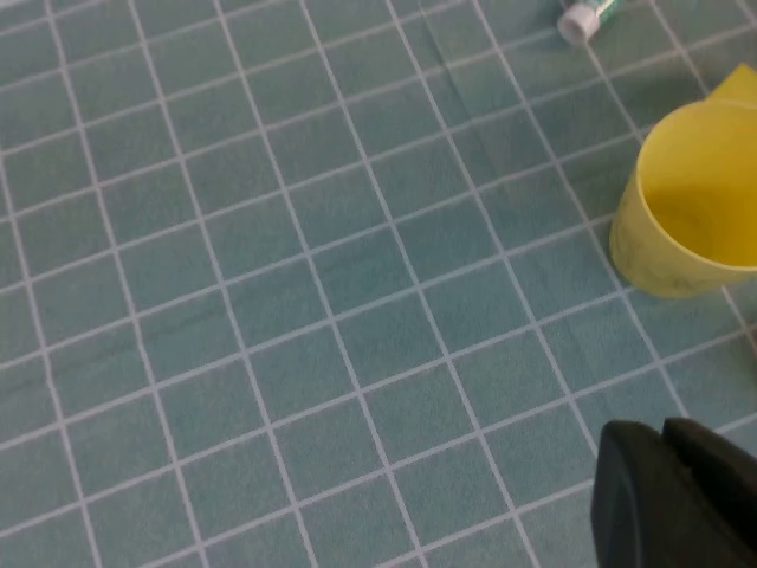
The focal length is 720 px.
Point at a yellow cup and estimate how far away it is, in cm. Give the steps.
Pixel: (684, 225)
Edges: (683, 107), (683, 296)
Apparent size = 296 - 107 = 189 px
True size: about 9.1 cm
Distance = focal length * true size / apparent size = 720 * 9.1 / 189 = 34.7 cm
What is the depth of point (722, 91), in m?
0.369
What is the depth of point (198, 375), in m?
0.371
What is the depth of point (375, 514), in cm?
34.6
